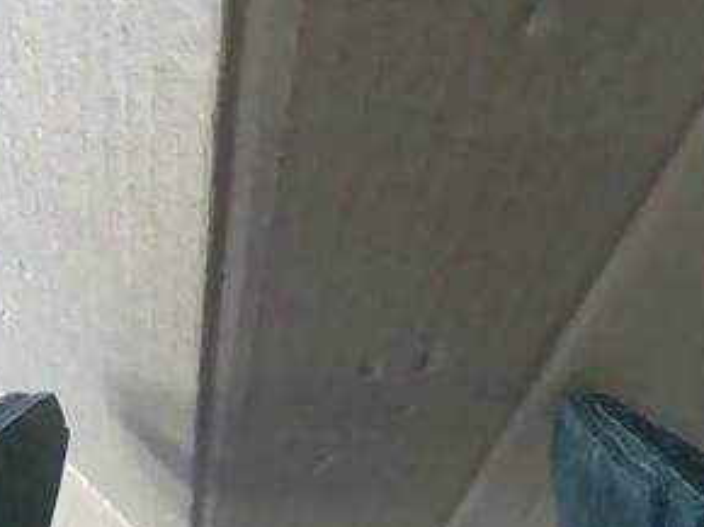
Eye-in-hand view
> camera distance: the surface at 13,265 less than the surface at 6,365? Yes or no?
Yes.
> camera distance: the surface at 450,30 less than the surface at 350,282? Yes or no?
Yes.
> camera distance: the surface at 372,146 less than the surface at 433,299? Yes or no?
Yes.
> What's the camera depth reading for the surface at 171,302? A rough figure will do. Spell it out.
One hundred twenty-one millimetres.
